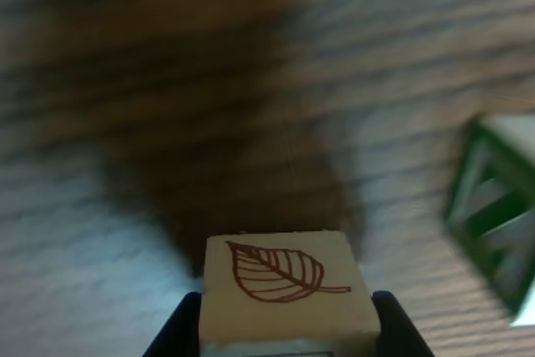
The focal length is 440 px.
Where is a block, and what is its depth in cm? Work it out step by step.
Pixel: (288, 315)
Edges: (200, 318), (377, 318)
Apparent span = 377 − 200 = 177 px
Physical span ≈ 3.0 cm
Distance from the camera = focal length × physical span ÷ apparent span = 440 × 3.0 ÷ 177 = 7.5 cm
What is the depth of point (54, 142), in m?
0.080
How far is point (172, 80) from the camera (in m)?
0.078
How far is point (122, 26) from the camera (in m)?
0.072
